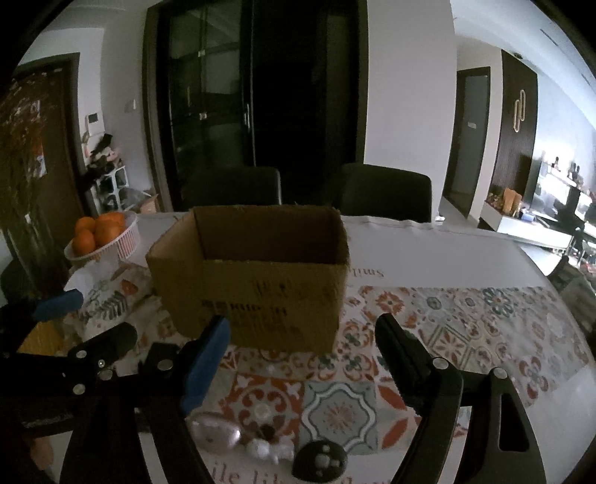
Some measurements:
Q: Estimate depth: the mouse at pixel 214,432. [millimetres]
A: 176 millimetres
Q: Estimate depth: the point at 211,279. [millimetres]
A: 225 millimetres
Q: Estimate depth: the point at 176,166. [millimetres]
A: 1513 millimetres
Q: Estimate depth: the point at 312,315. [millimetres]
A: 245 millimetres
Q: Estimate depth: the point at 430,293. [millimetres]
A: 386 millimetres
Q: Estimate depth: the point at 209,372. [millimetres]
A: 82 millimetres
